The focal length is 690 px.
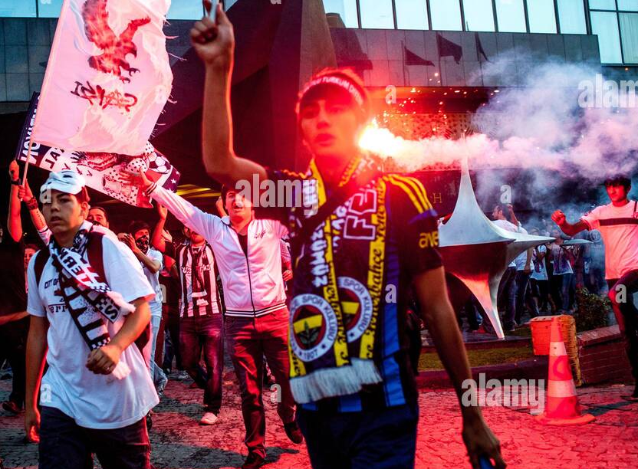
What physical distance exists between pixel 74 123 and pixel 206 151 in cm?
221

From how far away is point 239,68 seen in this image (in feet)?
31.8

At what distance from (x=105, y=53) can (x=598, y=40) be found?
26353mm

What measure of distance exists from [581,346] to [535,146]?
1894 cm

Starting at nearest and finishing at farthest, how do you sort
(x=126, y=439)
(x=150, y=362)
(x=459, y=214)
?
(x=126, y=439) → (x=150, y=362) → (x=459, y=214)

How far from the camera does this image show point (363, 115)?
2.65 m

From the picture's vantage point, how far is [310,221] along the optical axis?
101 inches

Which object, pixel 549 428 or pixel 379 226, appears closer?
pixel 379 226

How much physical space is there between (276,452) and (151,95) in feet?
10.2

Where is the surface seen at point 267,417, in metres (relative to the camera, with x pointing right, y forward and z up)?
(-0.56, 7.33, -1.95)

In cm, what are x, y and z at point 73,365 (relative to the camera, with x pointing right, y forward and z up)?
(-122, 337, -66)

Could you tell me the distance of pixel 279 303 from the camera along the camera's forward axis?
579 centimetres

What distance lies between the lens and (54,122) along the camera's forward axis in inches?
170

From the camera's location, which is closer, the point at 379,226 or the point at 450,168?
the point at 379,226

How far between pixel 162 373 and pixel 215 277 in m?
1.82

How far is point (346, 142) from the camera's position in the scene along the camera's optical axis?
2.60 meters

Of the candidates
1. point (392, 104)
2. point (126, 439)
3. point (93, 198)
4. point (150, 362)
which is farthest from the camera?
point (392, 104)

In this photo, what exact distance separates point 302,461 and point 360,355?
3.43m

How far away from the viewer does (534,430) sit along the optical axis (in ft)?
19.2

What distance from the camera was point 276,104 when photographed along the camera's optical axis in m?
8.99

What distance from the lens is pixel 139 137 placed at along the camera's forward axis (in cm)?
480

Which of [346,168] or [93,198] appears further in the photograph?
[93,198]

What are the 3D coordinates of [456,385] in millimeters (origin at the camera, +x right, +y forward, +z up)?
(477, 2436, -527)
